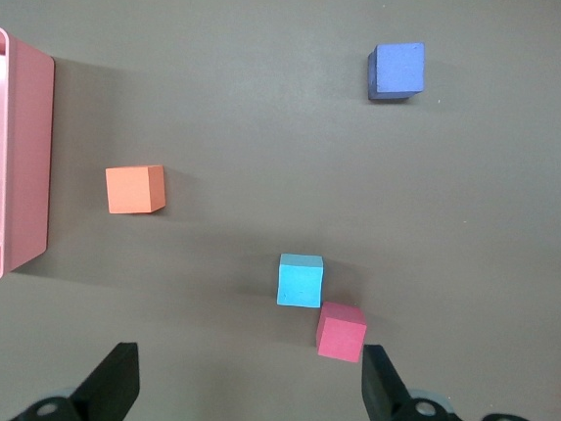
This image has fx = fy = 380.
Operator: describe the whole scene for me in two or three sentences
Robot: four small blocks sit on a plain gray surface: an orange one, a dark blue one, a light blue one and a pink one. part of a pink container shows at the left edge. two black gripper fingers poke in from the bottom.
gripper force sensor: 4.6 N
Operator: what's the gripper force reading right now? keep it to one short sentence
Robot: the gripper force reads 4.6 N.
Operator: Would the red block at pixel (341, 331) be more than 1000 mm from the camera in this shot?
Robot: no
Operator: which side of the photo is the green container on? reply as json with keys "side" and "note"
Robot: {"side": "left", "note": "the container is pink, not green"}
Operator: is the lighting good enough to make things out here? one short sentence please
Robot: yes, it's fairly even and clear, with some soft shadows.
